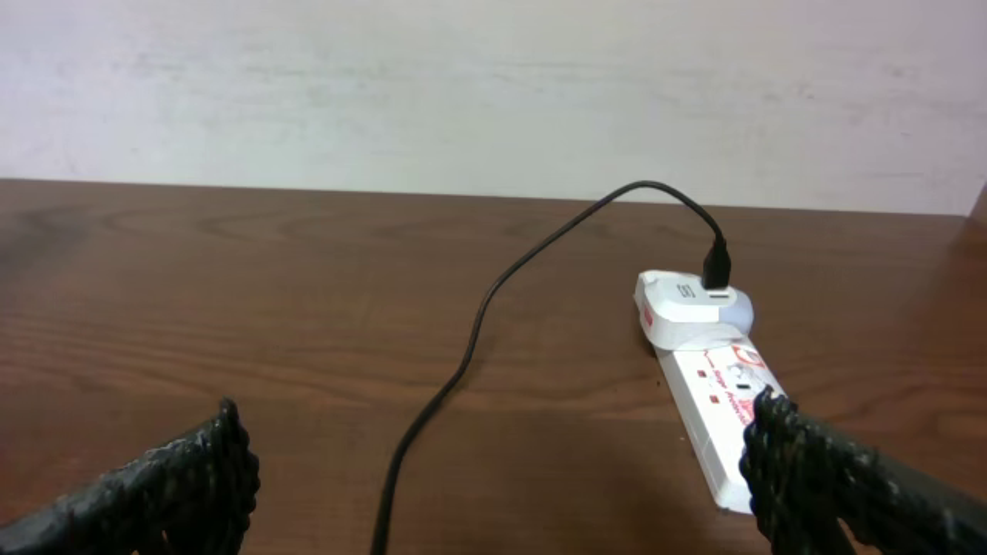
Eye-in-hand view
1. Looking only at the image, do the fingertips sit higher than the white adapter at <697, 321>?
no
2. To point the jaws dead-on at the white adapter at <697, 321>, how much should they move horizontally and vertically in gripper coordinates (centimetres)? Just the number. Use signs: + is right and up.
(13.5, -9.1)
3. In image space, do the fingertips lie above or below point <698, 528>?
above
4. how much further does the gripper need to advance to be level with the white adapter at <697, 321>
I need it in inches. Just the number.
8.4
